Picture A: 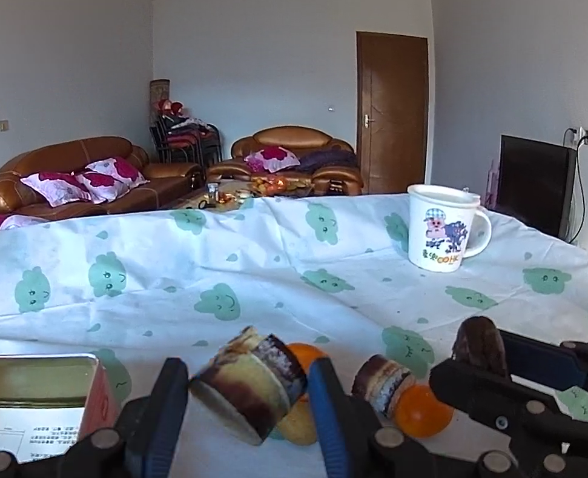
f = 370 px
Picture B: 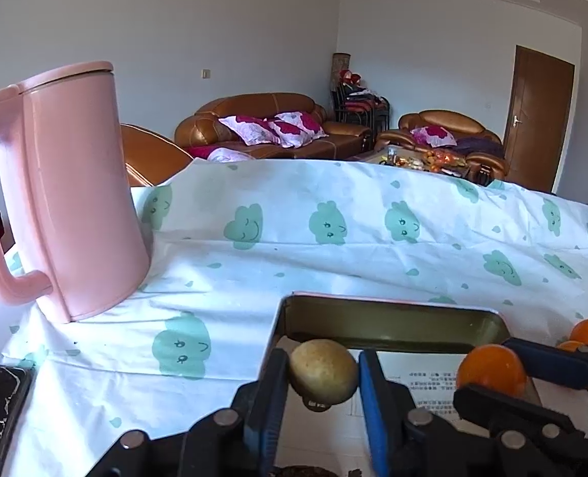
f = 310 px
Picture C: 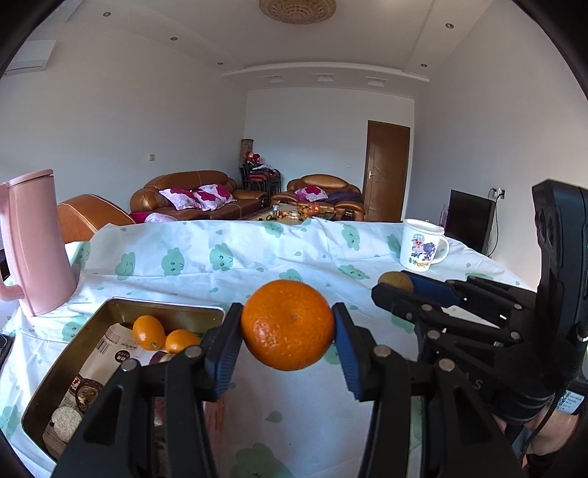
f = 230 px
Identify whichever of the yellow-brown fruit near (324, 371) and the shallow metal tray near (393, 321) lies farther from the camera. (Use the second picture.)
The shallow metal tray.
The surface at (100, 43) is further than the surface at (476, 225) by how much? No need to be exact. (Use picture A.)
2.7 m.
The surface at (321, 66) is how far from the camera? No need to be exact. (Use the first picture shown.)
4.1 m.
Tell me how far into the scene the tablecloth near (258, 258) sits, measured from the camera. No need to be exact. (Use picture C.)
0.4 m.
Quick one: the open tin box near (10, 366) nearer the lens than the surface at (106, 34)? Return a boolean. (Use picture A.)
True
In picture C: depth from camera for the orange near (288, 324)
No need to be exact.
0.1 m.
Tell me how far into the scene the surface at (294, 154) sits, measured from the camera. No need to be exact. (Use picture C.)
4.3 m.
